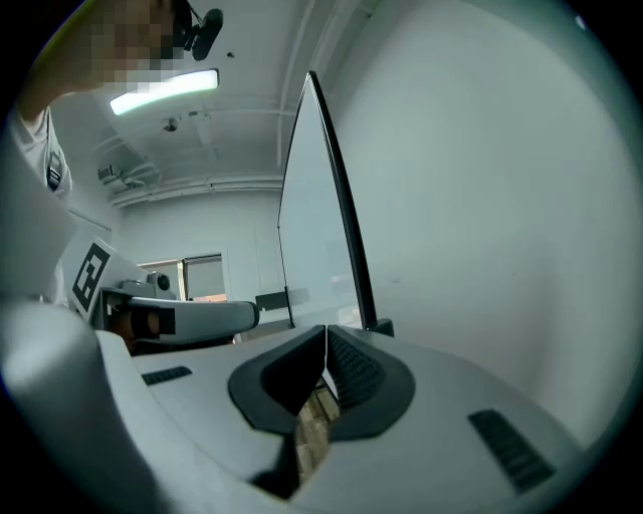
Operator: From this vantage point, how far off is point (262,177)?
Robot: About 2.11 m.
Operator: Order point (440,265) and point (268,231) by distance to the camera: which is closest?
Robot: Point (440,265).
Operator: how far between point (262,177) and point (369,186)
Robot: About 1.75 m.
Operator: How far does point (268,231) sit from point (377,272)?
Robot: About 1.87 m.
